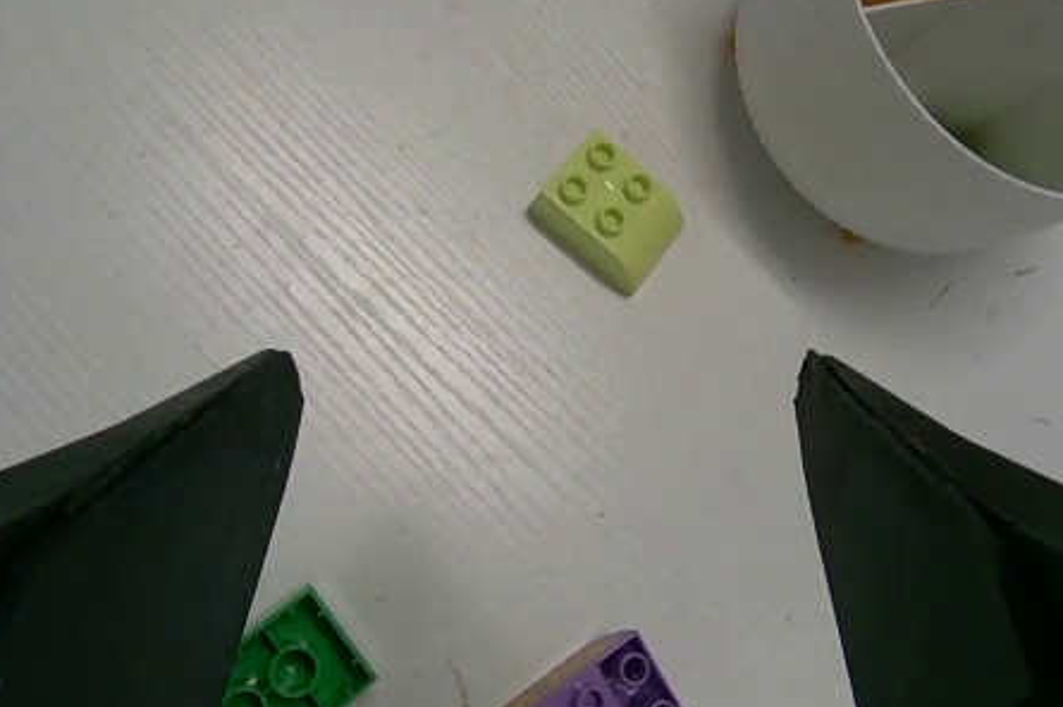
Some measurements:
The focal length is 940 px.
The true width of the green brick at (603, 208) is 1.8 in.
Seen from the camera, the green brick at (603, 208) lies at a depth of 12.1 in.
